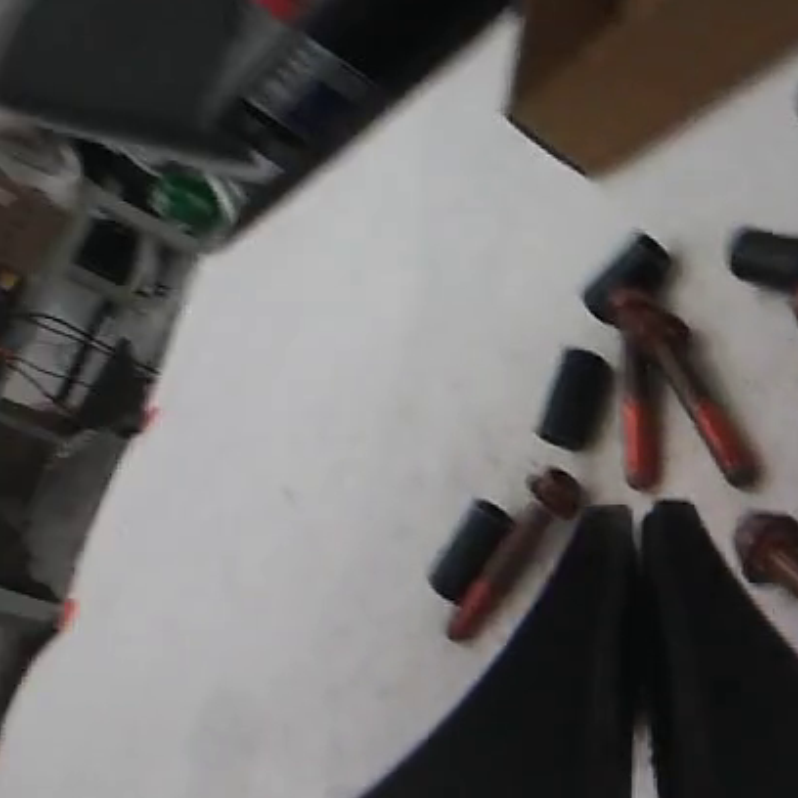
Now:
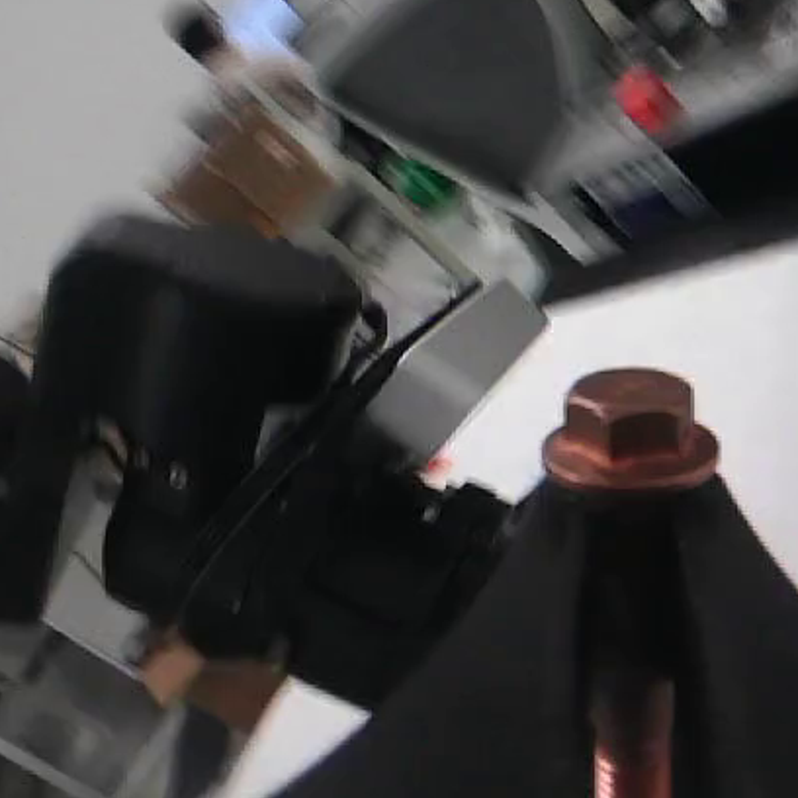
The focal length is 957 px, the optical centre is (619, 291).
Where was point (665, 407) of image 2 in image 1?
moved
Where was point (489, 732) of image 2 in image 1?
on the gripper
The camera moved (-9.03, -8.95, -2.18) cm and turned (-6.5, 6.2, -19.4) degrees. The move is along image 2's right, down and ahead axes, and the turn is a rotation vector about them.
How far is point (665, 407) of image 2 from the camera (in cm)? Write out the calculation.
Match in image 1: it moved, so can't triangulate
Depth by eye ≈ 10.2 cm
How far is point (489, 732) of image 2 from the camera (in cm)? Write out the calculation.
Match in image 1: it moves with the camera, so can't triangulate
Depth by eye ≈ 7.3 cm
